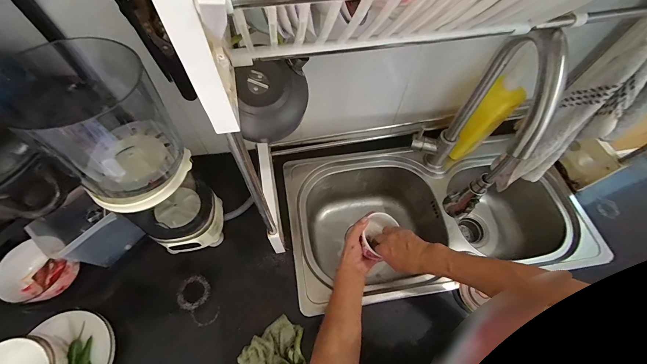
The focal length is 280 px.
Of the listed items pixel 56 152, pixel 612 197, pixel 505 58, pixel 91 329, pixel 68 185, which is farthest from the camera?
pixel 612 197

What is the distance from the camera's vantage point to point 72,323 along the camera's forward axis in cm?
54.5

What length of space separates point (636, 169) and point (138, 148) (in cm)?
119.9

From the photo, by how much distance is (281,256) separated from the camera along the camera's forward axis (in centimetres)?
61.9

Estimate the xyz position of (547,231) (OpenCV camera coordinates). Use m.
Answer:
(0.623, 0.138, 0.773)

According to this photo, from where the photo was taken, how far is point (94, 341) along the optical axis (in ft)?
1.75

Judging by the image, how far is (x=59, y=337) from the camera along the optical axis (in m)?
0.54

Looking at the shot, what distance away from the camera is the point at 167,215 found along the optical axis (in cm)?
54.5

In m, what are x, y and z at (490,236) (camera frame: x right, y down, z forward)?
(0.541, 0.178, 0.902)

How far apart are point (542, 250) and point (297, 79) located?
846 millimetres

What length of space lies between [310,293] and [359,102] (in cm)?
46.4

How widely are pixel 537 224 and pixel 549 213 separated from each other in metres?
0.05

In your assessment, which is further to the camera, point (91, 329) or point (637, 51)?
point (91, 329)

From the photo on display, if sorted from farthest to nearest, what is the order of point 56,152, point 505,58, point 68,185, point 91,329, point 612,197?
point 612,197 > point 91,329 > point 505,58 > point 68,185 > point 56,152

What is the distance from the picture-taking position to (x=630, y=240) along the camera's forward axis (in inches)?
27.19

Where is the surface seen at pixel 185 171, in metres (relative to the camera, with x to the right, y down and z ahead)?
(-0.215, -0.016, 0.435)

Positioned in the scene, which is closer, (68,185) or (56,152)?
(56,152)

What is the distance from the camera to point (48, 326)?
0.53m

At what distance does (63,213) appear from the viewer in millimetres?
582

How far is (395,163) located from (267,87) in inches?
18.86

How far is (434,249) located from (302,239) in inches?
11.57

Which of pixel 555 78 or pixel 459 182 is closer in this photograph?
pixel 555 78

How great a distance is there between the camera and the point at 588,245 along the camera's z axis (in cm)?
69.5
